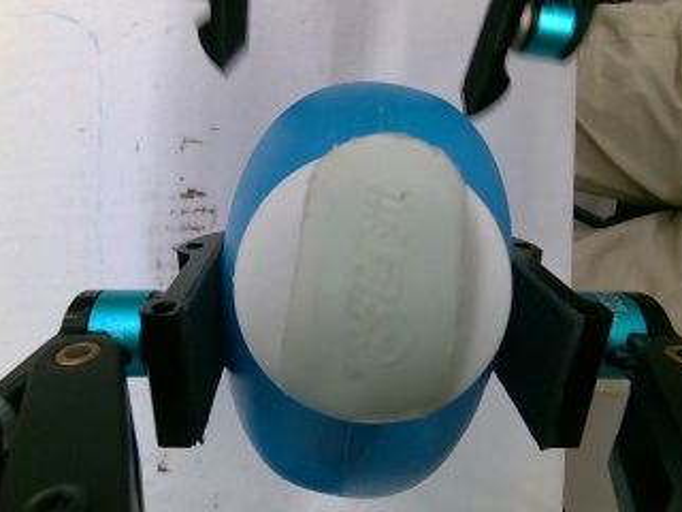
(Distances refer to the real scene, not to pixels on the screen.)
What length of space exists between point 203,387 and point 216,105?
24.5 cm

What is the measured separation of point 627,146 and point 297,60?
1.036 ft

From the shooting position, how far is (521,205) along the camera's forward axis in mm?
294

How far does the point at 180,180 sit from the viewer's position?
293 millimetres

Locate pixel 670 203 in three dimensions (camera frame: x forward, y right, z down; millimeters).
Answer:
(480, 328, -52)

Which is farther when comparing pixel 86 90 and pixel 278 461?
pixel 86 90

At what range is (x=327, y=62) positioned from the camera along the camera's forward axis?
11.47 inches

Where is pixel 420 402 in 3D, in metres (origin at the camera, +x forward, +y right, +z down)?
(0.073, 0.012, 0.023)

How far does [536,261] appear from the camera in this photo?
9.8 cm

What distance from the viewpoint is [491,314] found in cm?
7.5

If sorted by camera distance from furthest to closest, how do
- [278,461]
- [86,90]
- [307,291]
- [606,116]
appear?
[606,116]
[86,90]
[278,461]
[307,291]

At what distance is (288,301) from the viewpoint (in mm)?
71

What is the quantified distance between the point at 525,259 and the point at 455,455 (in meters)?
0.238

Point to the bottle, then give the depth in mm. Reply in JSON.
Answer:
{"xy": [369, 310], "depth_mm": 70}

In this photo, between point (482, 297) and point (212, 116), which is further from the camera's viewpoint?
point (212, 116)

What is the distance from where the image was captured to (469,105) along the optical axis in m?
0.142

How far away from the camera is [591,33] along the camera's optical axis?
41.5cm

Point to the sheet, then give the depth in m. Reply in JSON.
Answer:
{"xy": [22, 161], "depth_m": 0.292}

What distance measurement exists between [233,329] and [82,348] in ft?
0.095
